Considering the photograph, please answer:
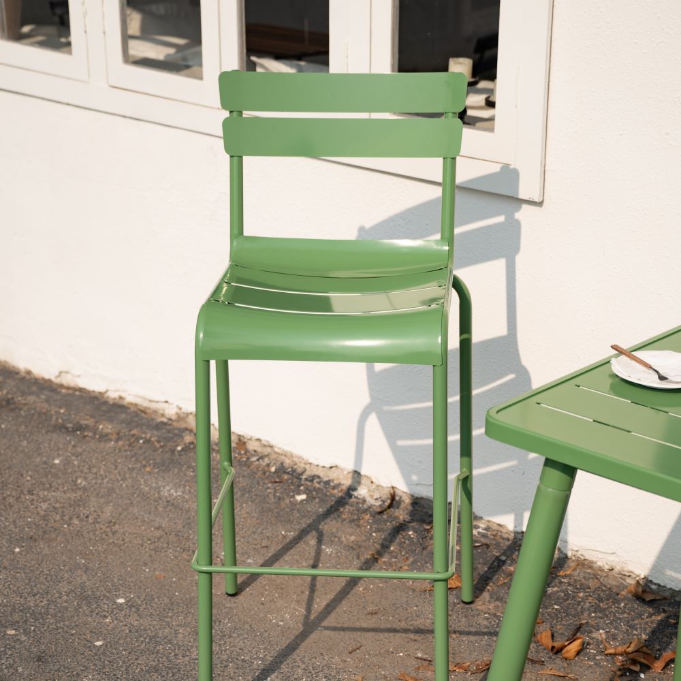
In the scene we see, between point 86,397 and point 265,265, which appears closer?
point 265,265

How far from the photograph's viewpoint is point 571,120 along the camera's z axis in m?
2.43

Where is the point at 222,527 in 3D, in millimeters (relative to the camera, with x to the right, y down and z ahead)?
(-297, 469, 2705)

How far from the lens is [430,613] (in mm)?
2551

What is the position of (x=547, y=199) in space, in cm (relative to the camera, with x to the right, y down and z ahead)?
(48, -33, 252)

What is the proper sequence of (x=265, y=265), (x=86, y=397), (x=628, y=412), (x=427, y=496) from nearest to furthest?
(x=628, y=412) < (x=265, y=265) < (x=427, y=496) < (x=86, y=397)

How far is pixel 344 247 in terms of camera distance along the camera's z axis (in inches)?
88.0

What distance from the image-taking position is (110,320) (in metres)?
3.56

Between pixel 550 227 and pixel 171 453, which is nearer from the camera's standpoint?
pixel 550 227

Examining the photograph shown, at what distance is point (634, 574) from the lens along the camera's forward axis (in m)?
2.63

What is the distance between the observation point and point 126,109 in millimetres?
3252

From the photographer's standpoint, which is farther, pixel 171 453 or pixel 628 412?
pixel 171 453

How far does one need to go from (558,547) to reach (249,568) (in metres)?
1.06

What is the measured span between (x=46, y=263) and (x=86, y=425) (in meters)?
0.59

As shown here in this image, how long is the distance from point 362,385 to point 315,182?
0.58m

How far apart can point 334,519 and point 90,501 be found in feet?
2.30

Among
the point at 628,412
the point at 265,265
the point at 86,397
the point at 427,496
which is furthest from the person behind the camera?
the point at 86,397

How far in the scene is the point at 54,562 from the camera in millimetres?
2758

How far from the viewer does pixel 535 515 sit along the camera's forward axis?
59.1 inches

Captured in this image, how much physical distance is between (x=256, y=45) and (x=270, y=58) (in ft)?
0.21

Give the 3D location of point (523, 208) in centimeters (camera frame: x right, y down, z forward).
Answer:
(44, -32, 256)

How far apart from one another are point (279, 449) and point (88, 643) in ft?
3.21

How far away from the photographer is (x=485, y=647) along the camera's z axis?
242 cm
